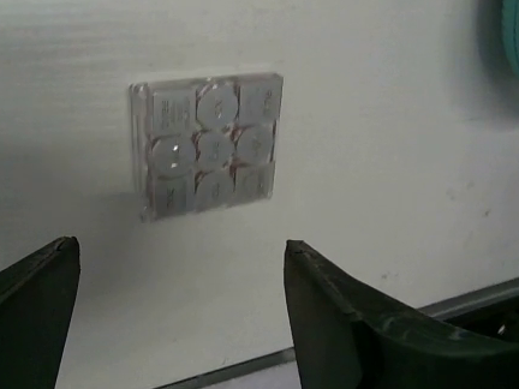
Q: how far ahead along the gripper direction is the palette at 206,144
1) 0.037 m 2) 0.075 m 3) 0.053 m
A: 2
